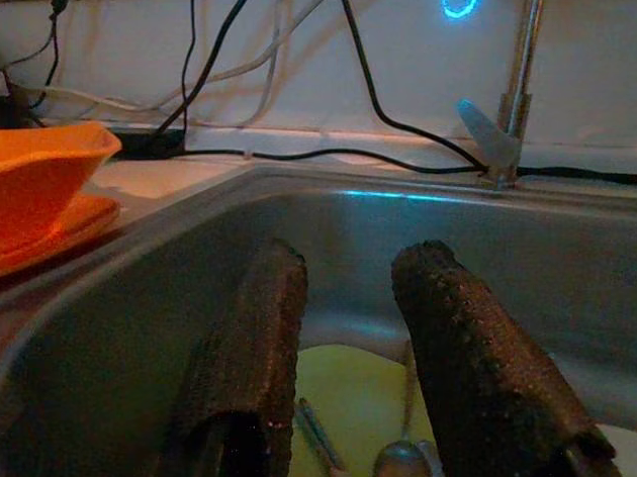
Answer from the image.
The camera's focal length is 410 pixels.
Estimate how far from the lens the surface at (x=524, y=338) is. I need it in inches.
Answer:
I'd estimate 2.6 in.
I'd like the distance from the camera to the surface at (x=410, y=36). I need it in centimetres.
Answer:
The camera is 41.9 cm from the surface at (x=410, y=36).
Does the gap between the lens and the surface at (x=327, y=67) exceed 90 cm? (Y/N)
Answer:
N.
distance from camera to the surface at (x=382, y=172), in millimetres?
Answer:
Roughly 447 mm.
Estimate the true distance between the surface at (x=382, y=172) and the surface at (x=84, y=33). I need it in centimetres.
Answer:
They're about 44.7 cm apart.
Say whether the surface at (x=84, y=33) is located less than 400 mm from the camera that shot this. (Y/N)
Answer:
N.
